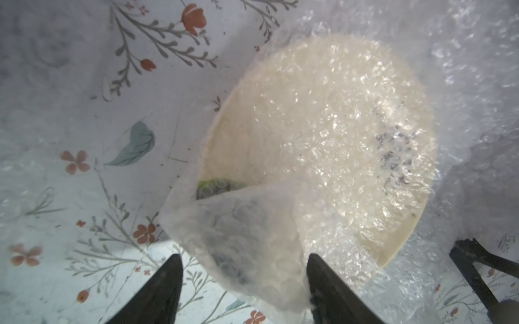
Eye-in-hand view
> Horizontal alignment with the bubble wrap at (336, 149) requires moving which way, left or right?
Right.
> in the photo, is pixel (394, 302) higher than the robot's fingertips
No.
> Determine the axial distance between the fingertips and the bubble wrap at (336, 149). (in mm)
42 mm.
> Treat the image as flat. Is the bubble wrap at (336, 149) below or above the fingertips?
Above.
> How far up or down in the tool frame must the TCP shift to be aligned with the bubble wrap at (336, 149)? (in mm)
43 mm up.
